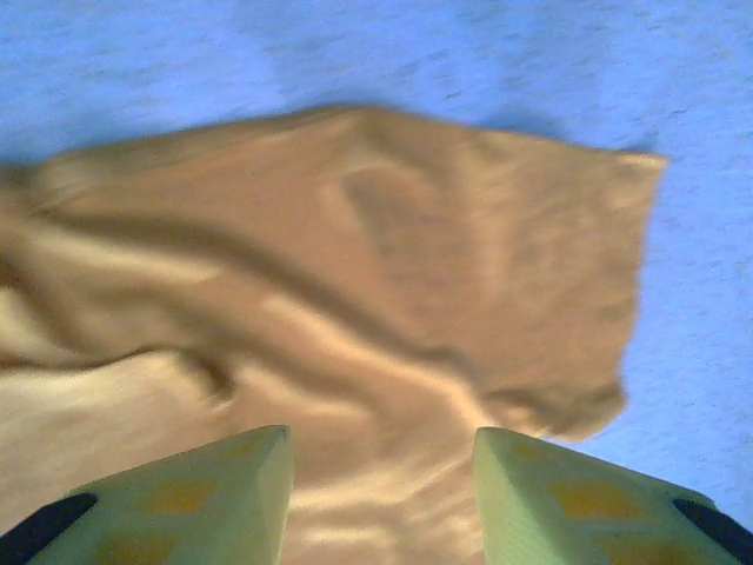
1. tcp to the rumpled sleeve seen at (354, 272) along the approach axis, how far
4.5 inches
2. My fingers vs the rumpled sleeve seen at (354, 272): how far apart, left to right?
Left by 0.5 inches
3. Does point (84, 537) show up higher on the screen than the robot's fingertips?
No
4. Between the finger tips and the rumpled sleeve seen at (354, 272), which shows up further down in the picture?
The finger tips
